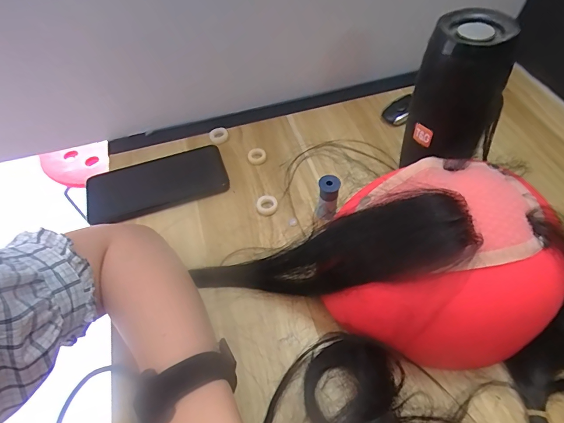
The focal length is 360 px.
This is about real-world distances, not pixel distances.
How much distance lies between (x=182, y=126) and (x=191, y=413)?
1.229ft

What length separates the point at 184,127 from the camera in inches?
19.41

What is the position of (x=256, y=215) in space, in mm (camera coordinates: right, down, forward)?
(-28, 5, 402)

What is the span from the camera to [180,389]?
22.2 centimetres

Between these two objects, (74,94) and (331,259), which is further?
(74,94)

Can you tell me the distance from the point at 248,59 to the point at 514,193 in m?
0.29

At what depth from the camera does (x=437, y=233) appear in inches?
9.16

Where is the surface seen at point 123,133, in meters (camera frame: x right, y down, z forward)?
(-0.211, -0.104, 0.482)

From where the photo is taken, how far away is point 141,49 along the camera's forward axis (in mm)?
288

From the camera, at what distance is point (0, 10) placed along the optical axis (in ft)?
0.78

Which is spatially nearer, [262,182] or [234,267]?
[234,267]

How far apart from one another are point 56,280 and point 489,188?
31.4cm

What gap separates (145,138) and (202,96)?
12.4 cm

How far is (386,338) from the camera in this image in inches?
10.61

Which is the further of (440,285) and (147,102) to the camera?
(147,102)

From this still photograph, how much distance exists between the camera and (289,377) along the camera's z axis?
0.30m

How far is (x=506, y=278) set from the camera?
235 millimetres

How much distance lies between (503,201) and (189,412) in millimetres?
248

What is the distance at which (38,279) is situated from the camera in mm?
242

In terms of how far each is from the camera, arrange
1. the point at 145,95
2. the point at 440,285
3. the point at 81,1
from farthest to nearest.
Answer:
the point at 145,95 > the point at 440,285 > the point at 81,1

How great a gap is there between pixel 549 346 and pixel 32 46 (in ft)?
1.60

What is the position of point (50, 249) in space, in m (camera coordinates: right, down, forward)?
(-0.173, 0.028, 0.269)

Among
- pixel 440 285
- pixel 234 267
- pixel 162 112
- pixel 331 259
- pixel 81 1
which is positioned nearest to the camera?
pixel 81 1
